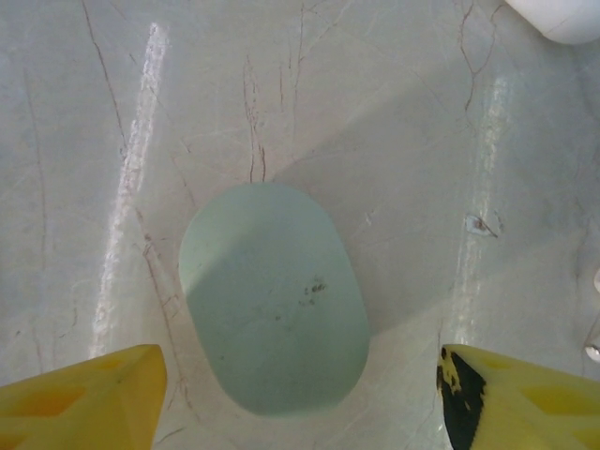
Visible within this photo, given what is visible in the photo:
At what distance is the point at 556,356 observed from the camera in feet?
0.393

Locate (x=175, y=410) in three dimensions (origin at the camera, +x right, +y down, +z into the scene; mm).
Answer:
(-36, 55, 110)

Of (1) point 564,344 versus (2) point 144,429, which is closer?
(2) point 144,429

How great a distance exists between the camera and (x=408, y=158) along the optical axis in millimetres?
115

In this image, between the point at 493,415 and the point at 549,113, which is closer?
the point at 493,415

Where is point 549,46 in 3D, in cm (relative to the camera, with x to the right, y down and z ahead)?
(8.3, -5.8, 11.9)

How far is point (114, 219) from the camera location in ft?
0.354

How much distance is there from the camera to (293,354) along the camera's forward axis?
9.2cm

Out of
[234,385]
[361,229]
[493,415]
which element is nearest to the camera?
[493,415]

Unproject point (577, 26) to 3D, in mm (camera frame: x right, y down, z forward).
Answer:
(82, -58, 106)

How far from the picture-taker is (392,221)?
0.115 m

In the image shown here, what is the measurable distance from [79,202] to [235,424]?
0.081 meters

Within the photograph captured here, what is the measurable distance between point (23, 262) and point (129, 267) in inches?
1.18

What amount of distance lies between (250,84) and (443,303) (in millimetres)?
91

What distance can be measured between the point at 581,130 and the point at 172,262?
0.138 meters

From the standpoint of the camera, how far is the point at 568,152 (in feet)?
0.392

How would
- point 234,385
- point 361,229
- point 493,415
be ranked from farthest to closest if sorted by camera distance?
point 361,229, point 234,385, point 493,415

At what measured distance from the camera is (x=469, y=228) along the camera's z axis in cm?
11.7

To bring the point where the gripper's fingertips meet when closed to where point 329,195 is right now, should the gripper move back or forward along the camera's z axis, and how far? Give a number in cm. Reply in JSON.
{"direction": "forward", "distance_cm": 2.0}

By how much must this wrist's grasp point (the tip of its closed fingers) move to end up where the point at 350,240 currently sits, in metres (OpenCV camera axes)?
(0.015, -0.031, 0.021)

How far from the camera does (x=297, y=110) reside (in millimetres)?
112

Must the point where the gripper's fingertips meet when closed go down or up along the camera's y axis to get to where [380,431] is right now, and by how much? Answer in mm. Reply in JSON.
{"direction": "down", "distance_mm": 30}

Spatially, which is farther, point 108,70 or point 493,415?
point 108,70

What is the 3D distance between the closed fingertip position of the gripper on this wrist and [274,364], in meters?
0.007

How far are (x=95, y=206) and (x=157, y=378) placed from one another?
0.053 metres

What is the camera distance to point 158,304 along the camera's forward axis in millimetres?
109

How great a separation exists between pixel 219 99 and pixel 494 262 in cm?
10.0
